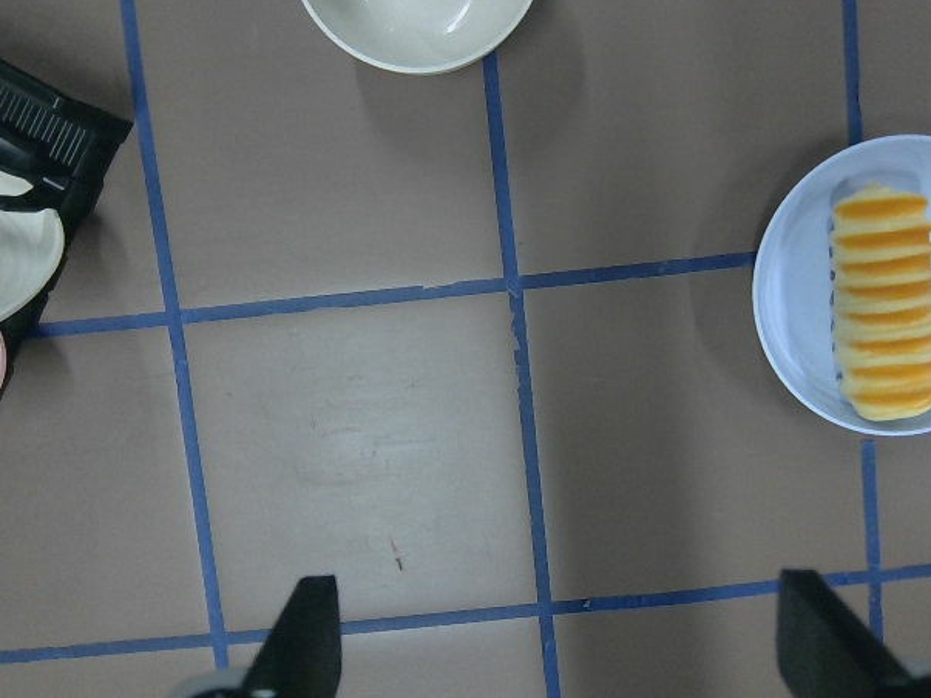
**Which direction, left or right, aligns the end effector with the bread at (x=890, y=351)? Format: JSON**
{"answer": "right"}

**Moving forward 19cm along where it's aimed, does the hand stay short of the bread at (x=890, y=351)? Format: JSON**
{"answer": true}

